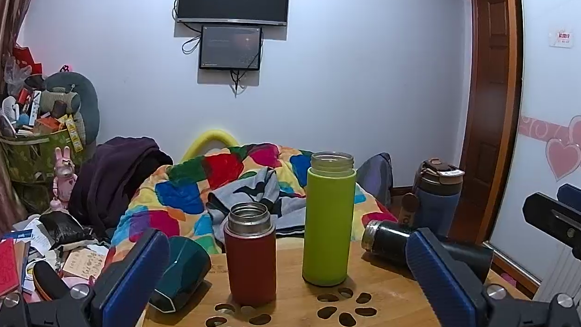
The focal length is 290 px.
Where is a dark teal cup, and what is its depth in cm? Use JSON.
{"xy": [179, 278], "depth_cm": 29.4}
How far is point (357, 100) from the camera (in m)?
2.082
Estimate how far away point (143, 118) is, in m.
1.787
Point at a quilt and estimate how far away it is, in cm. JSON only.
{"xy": [195, 193], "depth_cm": 88.0}
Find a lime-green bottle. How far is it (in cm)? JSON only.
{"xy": [329, 218], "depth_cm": 34.5}
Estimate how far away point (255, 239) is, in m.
0.297
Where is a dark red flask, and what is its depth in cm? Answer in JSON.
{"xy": [251, 260], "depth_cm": 30.3}
